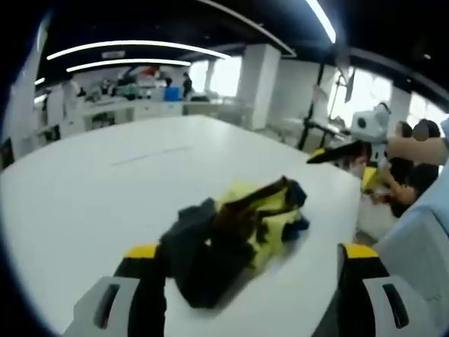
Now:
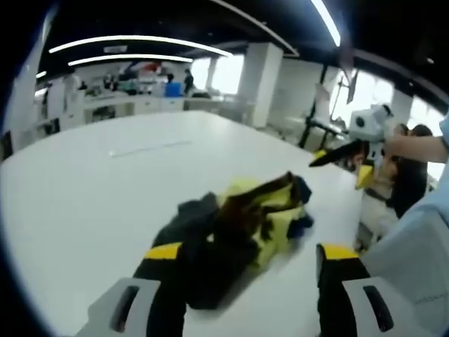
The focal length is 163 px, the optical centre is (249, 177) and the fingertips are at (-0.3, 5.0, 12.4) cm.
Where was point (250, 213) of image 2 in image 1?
[245, 218]
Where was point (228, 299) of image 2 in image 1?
[225, 300]
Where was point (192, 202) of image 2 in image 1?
[191, 208]
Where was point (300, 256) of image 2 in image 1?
[295, 258]
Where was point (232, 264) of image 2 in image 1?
[228, 267]
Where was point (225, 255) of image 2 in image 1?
[222, 258]
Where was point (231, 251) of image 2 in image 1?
[228, 254]
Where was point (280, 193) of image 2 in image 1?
[275, 197]
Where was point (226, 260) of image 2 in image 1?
[222, 263]
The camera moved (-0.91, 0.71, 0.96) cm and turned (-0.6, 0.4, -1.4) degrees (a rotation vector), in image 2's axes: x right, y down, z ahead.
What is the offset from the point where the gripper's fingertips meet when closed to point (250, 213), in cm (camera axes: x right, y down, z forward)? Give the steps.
In image 1: (245, 218)
Lens distortion: small
With the camera's turn undone = (245, 218) rotated by (0.6, -0.4, 1.4) degrees = (243, 216)
Parallax in x = 243 - 250 = -7 px, too small to triangulate
Depth by eye ≈ 19.7 cm
Right of the camera ≈ 0.0 cm
Down from the camera ≈ 4.5 cm
From the fingertips = (right, down, depth) - fingertips = (0.0, 4.5, 19.7) - (-0.3, 5.0, 12.4) = (0.3, -0.5, 7.3) cm
Between the fingers? no
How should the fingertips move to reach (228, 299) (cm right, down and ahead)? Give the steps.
In image 1: (225, 300)
Lens distortion: too large to triangulate
Depth by eye ≈ 14.9 cm
Right of the camera ≈ -2.5 cm
Down from the camera ≈ 14.4 cm
From the fingertips = (right, down, depth) - fingertips = (-2.5, 14.4, 14.9) - (-0.3, 5.0, 12.4) = (-2.2, 9.4, 2.5) cm
Between the fingers? no
